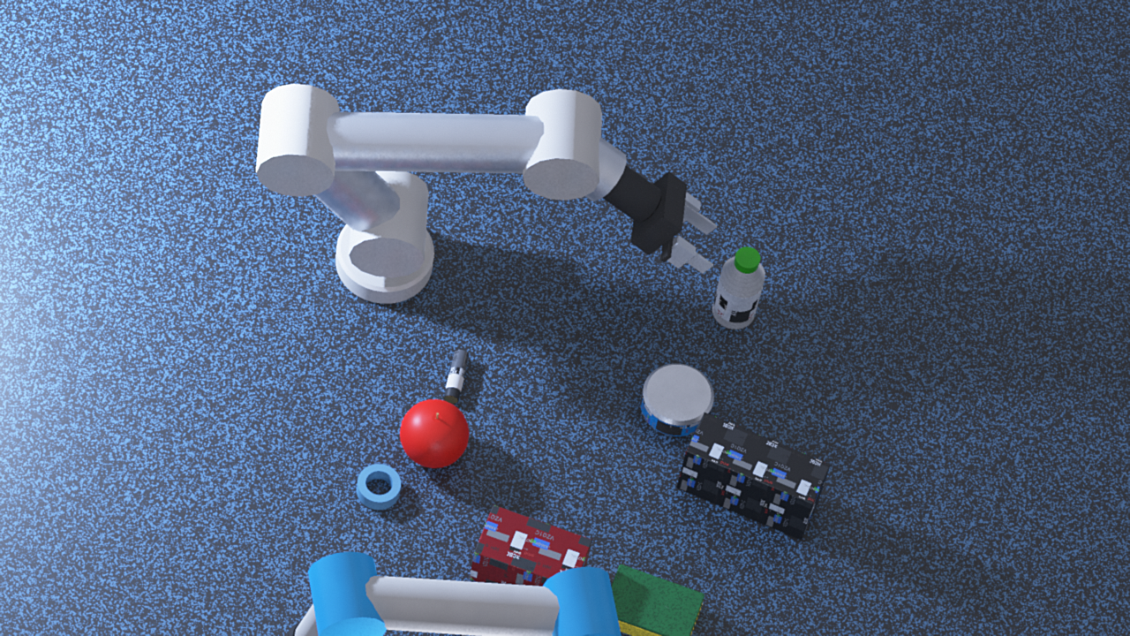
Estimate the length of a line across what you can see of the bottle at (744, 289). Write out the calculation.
Physical size ≈ 5.2 cm
Edges: (718, 282), (760, 293)
Size in the image = √((760 - 718)² + (293 - 282)²) = 43 px
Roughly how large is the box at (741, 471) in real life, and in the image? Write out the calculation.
Physical size ≈ 16.2 cm
Edges: (688, 449), (816, 502)
Size in the image = √((816 - 688)² + (502 - 449)²) = 139 px
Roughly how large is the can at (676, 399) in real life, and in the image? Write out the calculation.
Physical size ≈ 8.8 cm
Edges: (665, 434), (688, 366)
Size in the image = √((688 - 665)² + (434 - 366)²) = 72 px
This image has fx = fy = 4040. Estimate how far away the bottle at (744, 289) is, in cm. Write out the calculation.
Depth = focal length × physical size / size in the image = 4040 × 5.2 / 43 = 488.6 cm
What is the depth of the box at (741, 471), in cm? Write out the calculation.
Depth = focal length × physical size / size in the image = 4040 × 16.2 / 139 = 470.8 cm
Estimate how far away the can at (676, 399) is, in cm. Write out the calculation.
Depth = focal length × physical size / size in the image = 4040 × 8.8 / 72 = 493.8 cm
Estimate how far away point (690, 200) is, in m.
4.834
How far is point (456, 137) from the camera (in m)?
4.678
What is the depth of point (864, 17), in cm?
515.5
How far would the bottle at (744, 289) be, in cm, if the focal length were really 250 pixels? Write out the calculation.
Depth = focal length × physical size / size in the image = 250 × 5.2 / 43 = 30.2 cm
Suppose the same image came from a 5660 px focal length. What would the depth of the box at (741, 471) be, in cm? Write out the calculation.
Depth = focal length × physical size / size in the image = 5660 × 16.2 / 139 = 659.7 cm
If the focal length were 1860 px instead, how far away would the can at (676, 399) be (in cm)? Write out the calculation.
Depth = focal length × physical size / size in the image = 1860 × 8.8 / 72 = 227.3 cm
